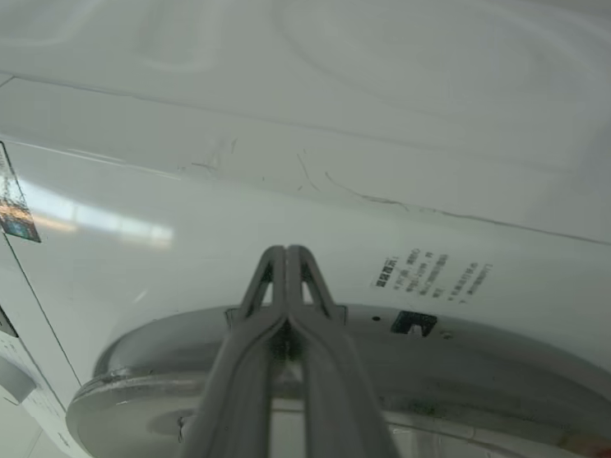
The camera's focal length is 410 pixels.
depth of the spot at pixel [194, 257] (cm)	20.1
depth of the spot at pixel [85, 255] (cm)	21.0
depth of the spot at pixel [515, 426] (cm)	18.7
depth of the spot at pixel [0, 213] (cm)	19.9
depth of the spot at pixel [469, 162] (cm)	21.2
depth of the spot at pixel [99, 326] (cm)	25.8
